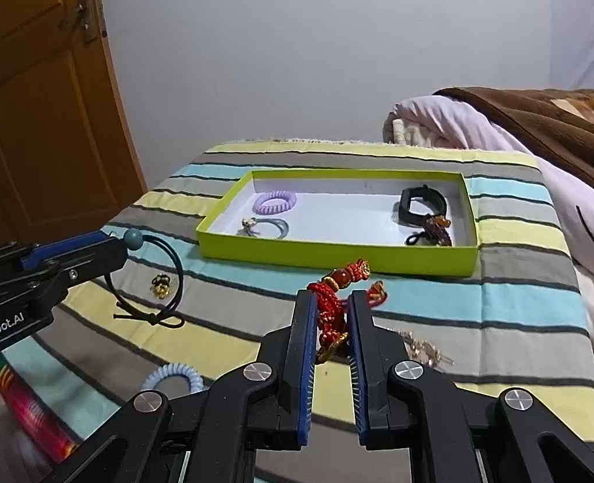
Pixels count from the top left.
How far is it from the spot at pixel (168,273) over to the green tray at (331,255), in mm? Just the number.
180
